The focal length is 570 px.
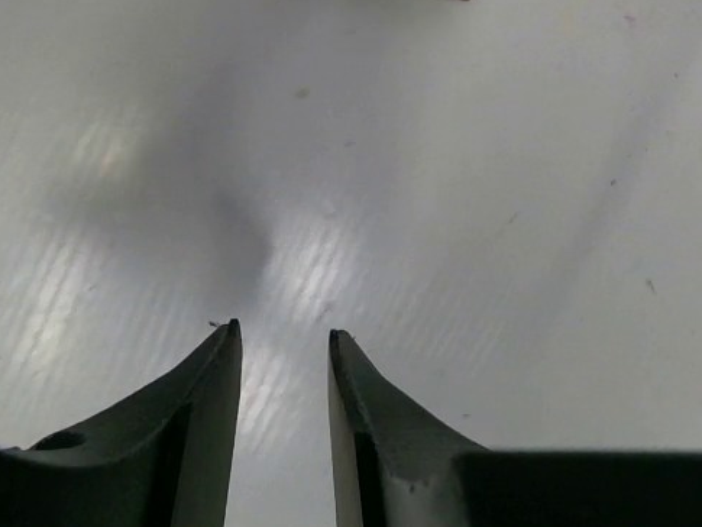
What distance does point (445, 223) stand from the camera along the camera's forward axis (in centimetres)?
21.4

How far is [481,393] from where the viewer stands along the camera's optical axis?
239mm

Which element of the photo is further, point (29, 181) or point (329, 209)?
point (329, 209)

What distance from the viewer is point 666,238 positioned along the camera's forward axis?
249 mm

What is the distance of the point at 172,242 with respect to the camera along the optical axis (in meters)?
0.184

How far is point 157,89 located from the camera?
172 mm

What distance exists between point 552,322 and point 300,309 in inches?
4.27

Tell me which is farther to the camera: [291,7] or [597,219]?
[597,219]

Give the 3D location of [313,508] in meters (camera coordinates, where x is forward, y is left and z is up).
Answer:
(0.228, 0.016, -0.100)

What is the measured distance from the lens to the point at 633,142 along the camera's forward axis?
231mm

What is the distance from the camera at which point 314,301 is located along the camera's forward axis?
206 millimetres

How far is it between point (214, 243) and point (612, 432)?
0.666ft

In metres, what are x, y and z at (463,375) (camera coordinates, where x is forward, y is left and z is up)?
(0.235, -0.046, -0.046)

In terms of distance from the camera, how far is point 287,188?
0.192 metres

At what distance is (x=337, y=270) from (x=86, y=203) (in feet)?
0.288

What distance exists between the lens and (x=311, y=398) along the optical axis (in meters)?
0.215

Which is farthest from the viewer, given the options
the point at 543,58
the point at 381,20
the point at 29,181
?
the point at 543,58

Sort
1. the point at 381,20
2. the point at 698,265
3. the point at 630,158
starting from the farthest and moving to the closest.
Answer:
the point at 698,265 > the point at 630,158 > the point at 381,20

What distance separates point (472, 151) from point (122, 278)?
131 millimetres

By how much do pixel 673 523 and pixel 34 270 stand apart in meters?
0.184

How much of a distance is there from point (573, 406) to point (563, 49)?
149 millimetres

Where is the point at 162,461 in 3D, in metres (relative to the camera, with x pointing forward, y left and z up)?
(0.068, 0.023, -0.025)

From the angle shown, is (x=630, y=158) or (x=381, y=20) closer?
(x=381, y=20)
